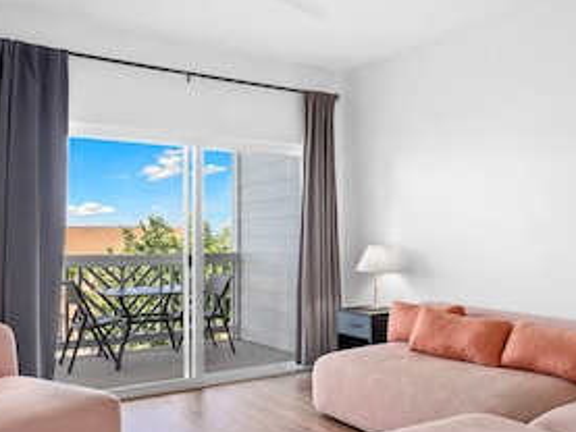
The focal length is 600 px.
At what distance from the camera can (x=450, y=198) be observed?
4.57 meters

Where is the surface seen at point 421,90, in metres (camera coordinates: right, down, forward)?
(1.10, -1.01, 4.89)

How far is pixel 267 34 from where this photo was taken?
4.71m

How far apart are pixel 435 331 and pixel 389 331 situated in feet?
1.83

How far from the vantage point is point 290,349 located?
18.0 ft

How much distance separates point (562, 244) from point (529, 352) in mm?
800

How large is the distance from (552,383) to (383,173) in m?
2.59

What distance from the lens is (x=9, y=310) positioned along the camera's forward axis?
402cm

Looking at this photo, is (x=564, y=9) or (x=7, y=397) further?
(x=564, y=9)

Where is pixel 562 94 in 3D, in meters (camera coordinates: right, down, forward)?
(1.75, -0.76, 3.75)

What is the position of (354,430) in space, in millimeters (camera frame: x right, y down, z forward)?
(430, 1365, 3688)

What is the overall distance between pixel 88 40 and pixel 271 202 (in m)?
1.96

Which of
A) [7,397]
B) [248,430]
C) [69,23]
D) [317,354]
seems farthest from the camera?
[317,354]

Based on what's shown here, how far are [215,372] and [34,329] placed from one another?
1567mm

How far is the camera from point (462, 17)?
4.29 m

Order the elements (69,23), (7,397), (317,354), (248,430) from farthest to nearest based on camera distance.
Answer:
1. (317,354)
2. (69,23)
3. (248,430)
4. (7,397)

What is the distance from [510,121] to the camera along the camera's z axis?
4.11 metres

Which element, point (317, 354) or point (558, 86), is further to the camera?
point (317, 354)

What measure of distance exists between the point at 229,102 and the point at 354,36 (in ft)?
3.81

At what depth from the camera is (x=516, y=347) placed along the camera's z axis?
3403 mm

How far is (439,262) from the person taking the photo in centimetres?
464

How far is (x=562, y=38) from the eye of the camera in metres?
3.76

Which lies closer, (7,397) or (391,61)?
(7,397)
